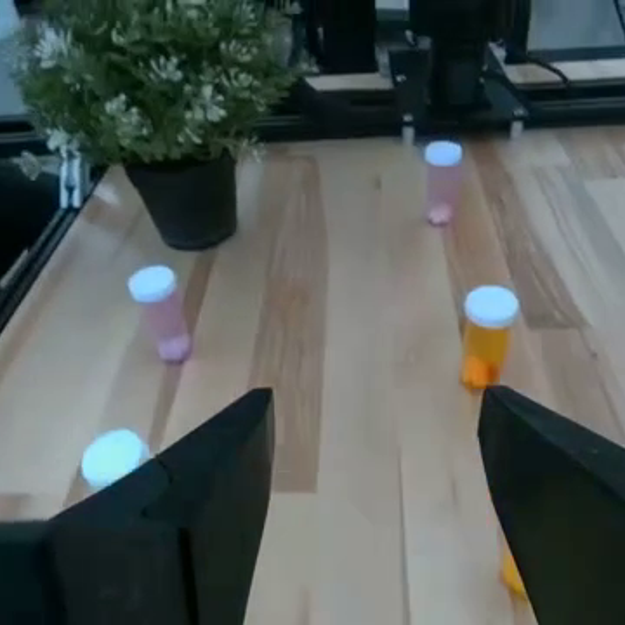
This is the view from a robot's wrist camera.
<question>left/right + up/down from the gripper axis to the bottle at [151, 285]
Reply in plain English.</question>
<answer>The alignment correction needed for the bottle at [151, 285] in the gripper frame is 4.5 inches to the left and 1.7 inches down.</answer>
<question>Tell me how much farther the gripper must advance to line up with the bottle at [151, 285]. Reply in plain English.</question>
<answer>About 8.6 inches, forward only.</answer>
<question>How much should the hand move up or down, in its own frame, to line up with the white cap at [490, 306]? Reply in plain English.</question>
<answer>The up/down offset of the white cap at [490, 306] from the tool axis, in the gripper's frame, is 1.7 inches down.</answer>
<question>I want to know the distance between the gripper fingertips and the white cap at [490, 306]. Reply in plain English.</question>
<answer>Approximately 7.8 inches.</answer>
